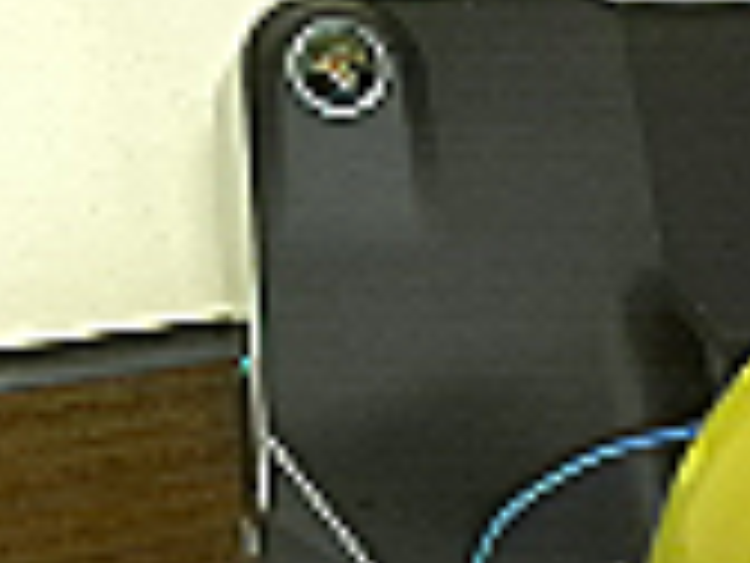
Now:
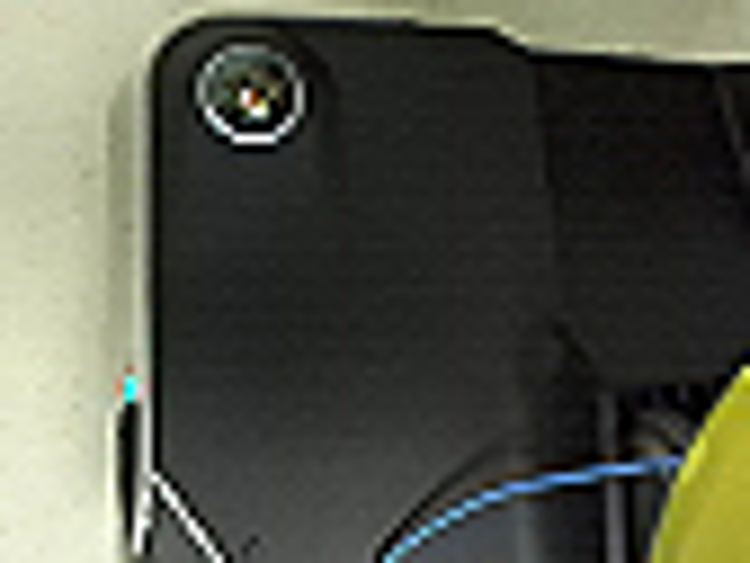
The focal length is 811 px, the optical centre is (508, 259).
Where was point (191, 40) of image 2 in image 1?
[279, 20]
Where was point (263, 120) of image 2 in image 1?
[351, 90]
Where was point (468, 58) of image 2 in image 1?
[555, 16]
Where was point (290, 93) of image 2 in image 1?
[376, 60]
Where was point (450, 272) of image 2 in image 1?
[546, 233]
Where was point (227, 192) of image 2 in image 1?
[323, 165]
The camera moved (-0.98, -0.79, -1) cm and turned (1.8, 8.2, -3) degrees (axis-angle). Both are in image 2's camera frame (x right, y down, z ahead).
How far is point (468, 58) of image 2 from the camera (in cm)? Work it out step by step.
Match in image 1: (555, 16)
Lens distortion: small
Without the rotation = (555, 16) rotated by (-1.8, -8.2, 3) degrees = (451, 43)
Parallax in x = 451 - 468 = -17 px
Pixels from centre = 451 - 508 = -57 px
Depth = (focal length * move right - pixels from centre * move ahead) / parallax = (811 * (-0.98) - (-57) * (-1)) / (-17) = (-794.78 - 57) / (-17) = -851.78 / (-17) = 50.1 cm
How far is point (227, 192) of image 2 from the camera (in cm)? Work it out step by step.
Match in image 1: (323, 165)
Lens distortion: small
Without the rotation = (323, 165) rotated by (-1.8, -8.2, 3) degrees = (202, 174)
Parallax in x = 202 - 227 = -25 px
Pixels from centre = 202 - 508 = -306 px
Depth = (focal length * move right - pixels from centre * move ahead) / parallax = (811 * (-0.98) - (-306) * (-1)) / (-25) = (-794.78 - 306) / (-25) = -1100.78 / (-25) = 44.0 cm
